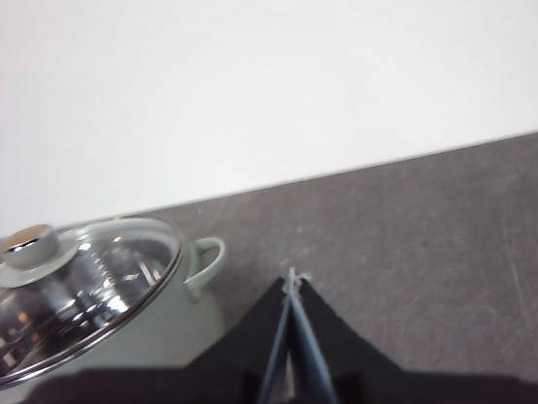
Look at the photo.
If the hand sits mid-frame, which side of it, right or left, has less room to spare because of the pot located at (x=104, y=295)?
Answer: left
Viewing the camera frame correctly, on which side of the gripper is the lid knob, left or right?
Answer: left
